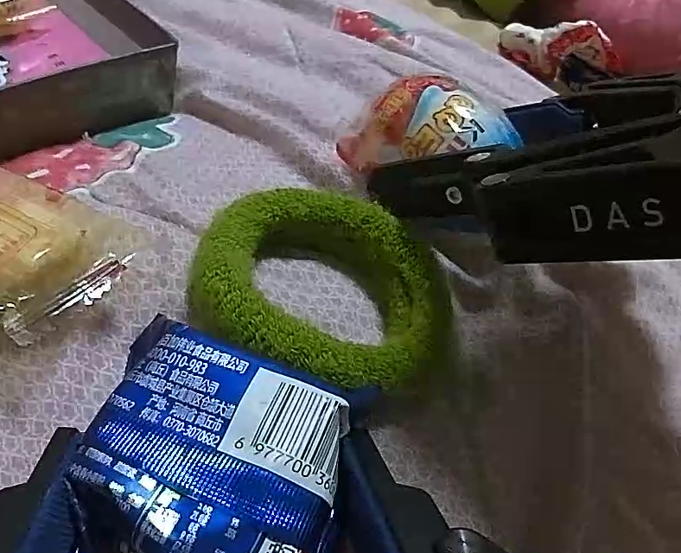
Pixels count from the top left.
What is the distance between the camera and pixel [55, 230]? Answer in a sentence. Measured from the camera, pixel [55, 230] is 0.13 m away.
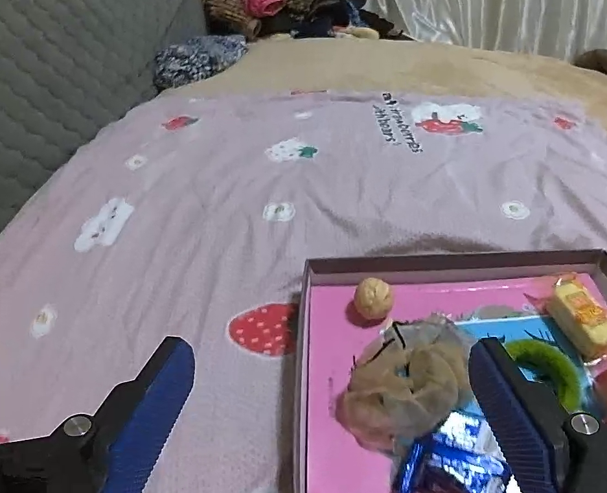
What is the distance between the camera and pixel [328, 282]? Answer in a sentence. Measured from the camera, pixel [328, 282] is 0.35 m away.
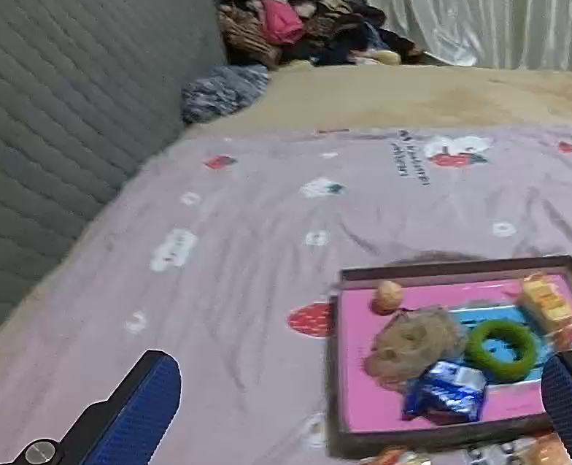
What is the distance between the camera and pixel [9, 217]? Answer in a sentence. Measured from the camera, pixel [9, 217] is 0.62 m away.
